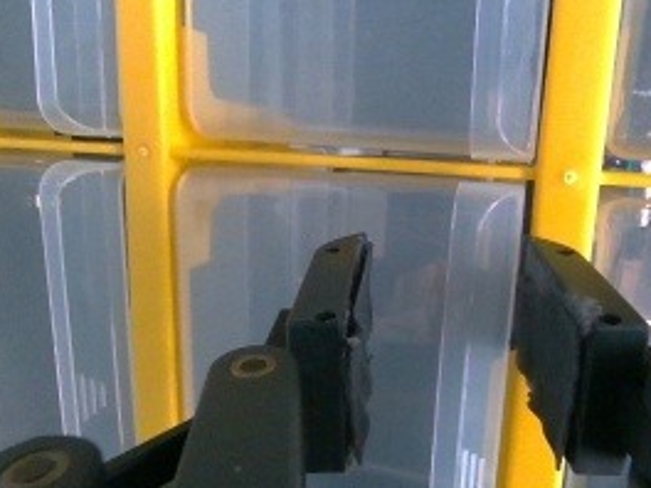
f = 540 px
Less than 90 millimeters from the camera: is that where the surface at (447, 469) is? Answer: no
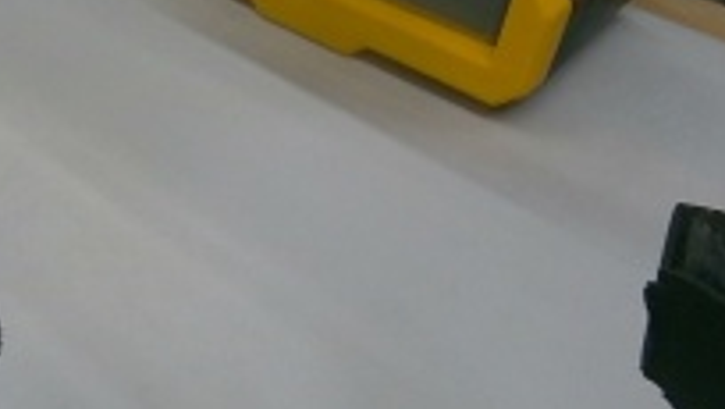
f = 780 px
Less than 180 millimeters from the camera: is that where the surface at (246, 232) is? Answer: no
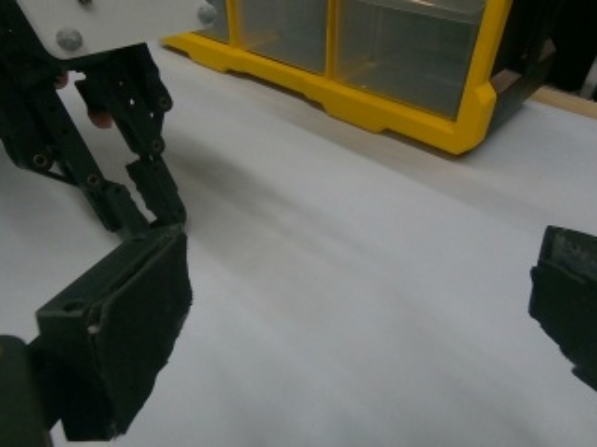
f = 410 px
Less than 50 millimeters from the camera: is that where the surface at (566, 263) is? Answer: no
